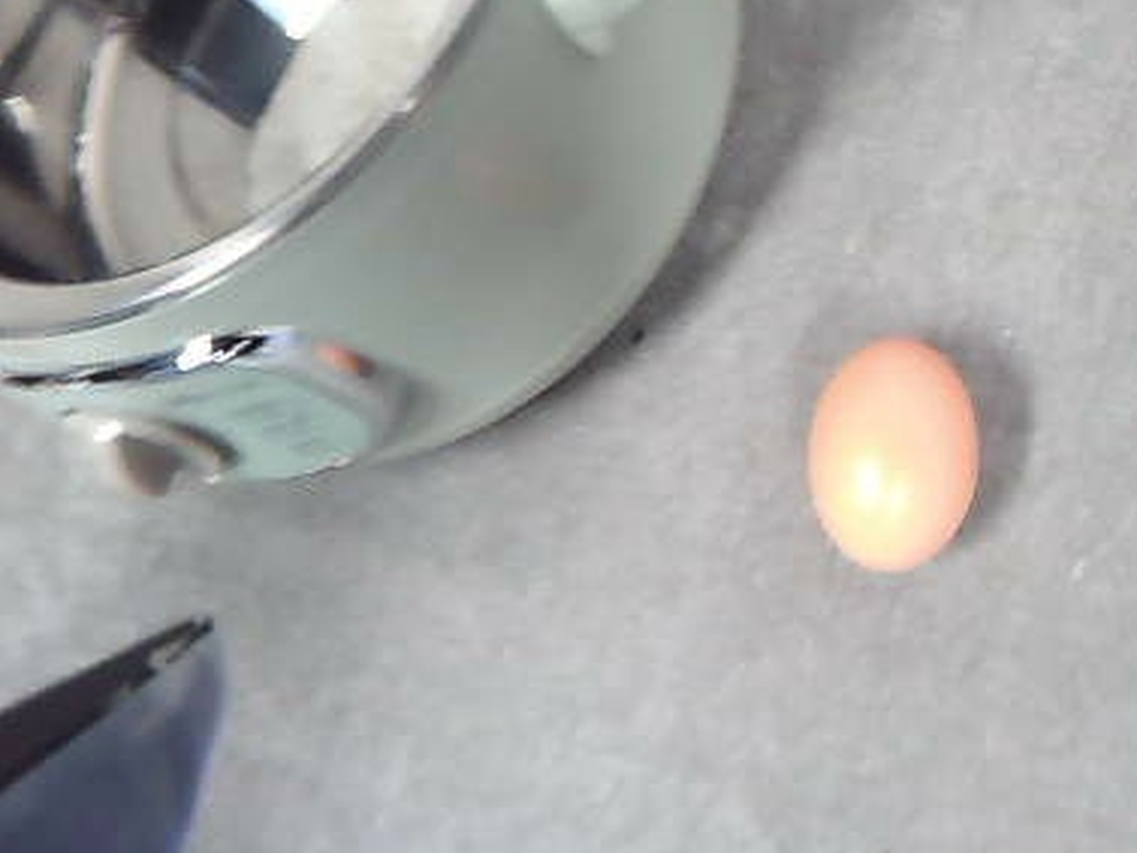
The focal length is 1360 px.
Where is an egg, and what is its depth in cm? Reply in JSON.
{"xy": [894, 453], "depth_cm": 32.9}
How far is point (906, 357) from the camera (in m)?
0.341
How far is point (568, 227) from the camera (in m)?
0.338
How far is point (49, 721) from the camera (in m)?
0.103
